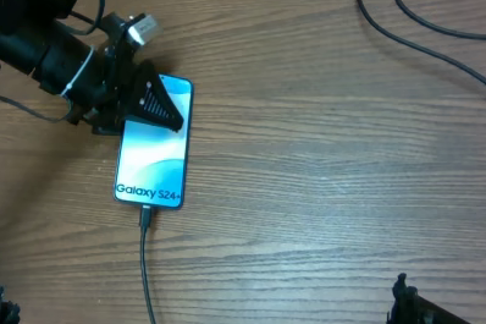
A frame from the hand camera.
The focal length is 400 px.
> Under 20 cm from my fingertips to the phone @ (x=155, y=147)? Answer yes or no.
No
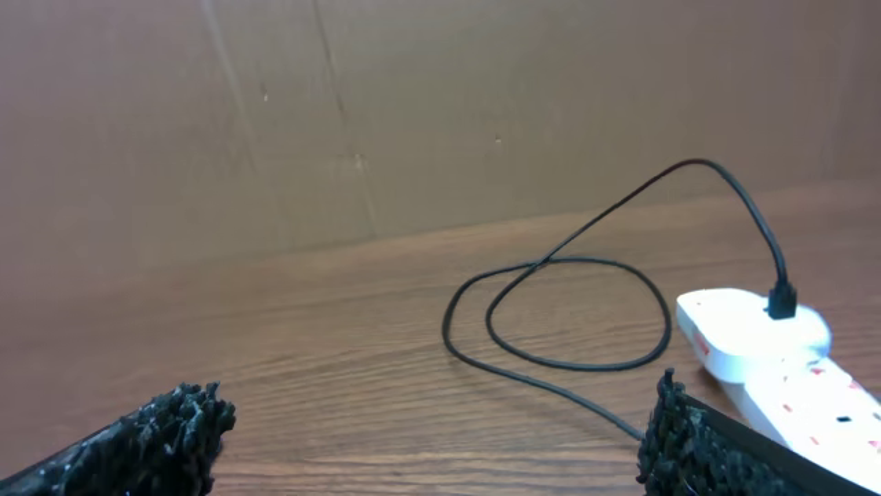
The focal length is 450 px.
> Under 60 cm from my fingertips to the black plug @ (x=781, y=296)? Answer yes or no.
Yes
